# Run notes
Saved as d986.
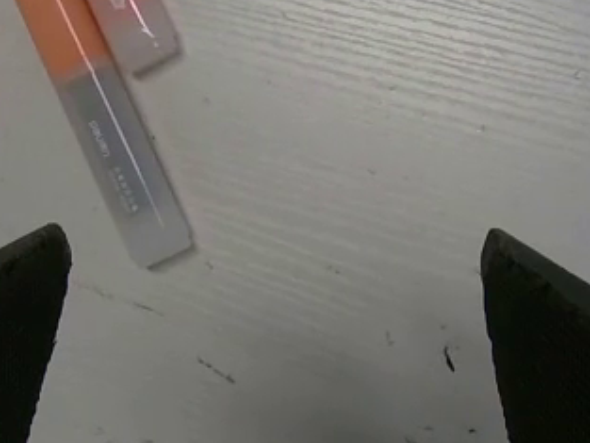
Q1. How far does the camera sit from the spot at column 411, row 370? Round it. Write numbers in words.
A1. Twenty-six centimetres.

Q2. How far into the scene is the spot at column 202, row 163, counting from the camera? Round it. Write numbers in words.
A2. Twenty-seven centimetres.

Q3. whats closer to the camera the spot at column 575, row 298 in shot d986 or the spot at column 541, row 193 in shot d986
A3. The spot at column 575, row 298 in shot d986.

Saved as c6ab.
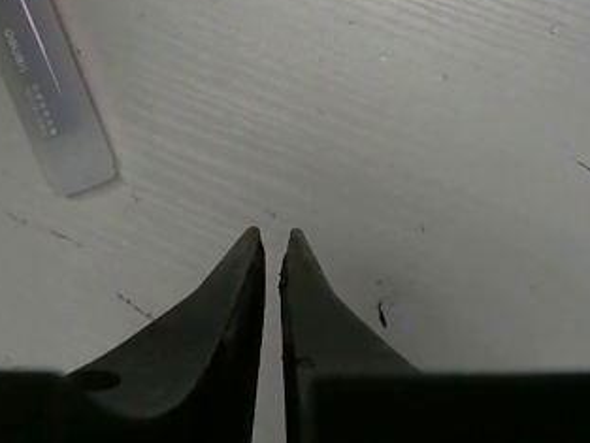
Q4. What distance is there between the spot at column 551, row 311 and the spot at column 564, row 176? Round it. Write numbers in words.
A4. Five centimetres.

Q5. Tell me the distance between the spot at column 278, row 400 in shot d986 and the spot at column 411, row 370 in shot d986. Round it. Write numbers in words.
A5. Five centimetres.

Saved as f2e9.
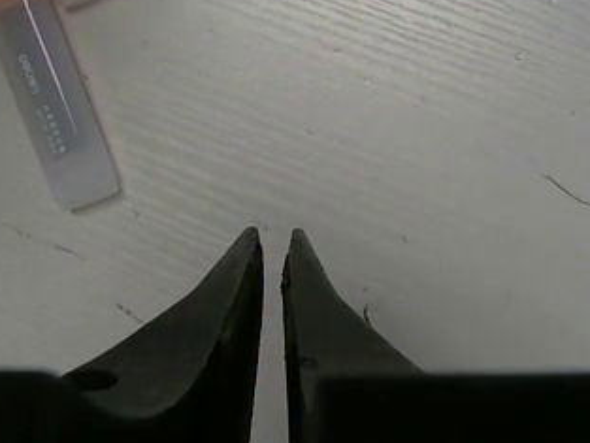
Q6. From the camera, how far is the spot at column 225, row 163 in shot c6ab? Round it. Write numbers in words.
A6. Twenty-five centimetres.

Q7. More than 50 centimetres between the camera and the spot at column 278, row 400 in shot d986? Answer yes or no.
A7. No.

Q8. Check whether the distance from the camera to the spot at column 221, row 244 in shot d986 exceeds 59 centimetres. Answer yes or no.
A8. No.

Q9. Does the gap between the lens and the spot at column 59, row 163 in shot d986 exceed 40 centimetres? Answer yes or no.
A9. No.

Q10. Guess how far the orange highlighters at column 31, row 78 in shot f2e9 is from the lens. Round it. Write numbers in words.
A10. Twenty-five centimetres.

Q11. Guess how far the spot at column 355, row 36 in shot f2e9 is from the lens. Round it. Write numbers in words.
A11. Twenty-five centimetres.

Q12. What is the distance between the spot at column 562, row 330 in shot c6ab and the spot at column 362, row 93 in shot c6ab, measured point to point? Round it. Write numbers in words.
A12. Ten centimetres.

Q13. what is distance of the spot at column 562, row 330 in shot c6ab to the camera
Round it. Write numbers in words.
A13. Twenty-four centimetres.

